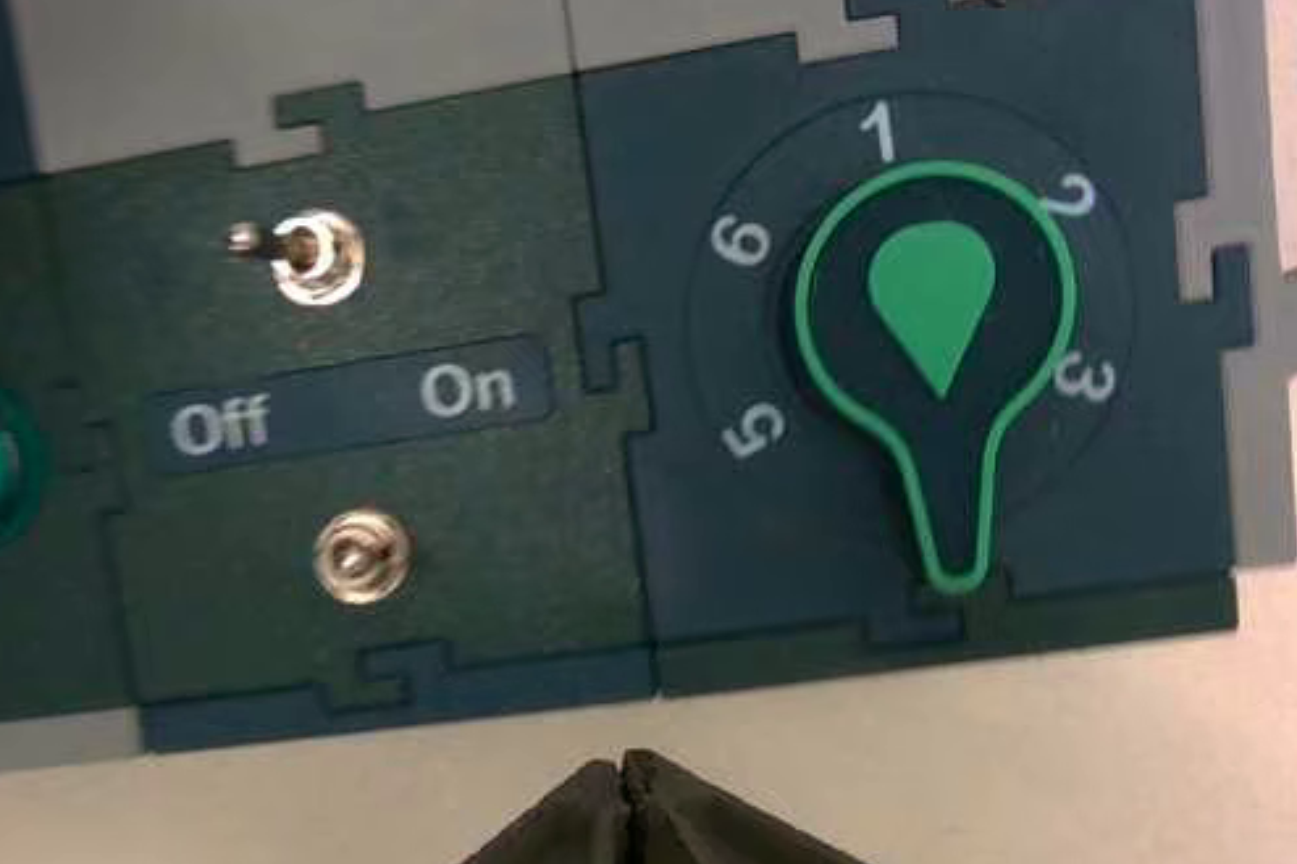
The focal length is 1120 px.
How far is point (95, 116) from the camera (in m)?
0.198
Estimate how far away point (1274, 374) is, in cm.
18.0
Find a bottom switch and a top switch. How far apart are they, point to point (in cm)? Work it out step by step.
Bottom switch: at (355, 560), depth ≈ 20.2 cm
Top switch: at (308, 256), depth ≈ 19.5 cm
Difference in the image plane ≈ 5.4 cm
Depth difference = 20.2 - 19.5 = 0.7 cm
Straight-line distance = sqrt(difference in the image plane^2 + depth difference^2) = sqrt(5.4^2 + 0.7^2) = 5.4 cm
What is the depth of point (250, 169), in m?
0.196
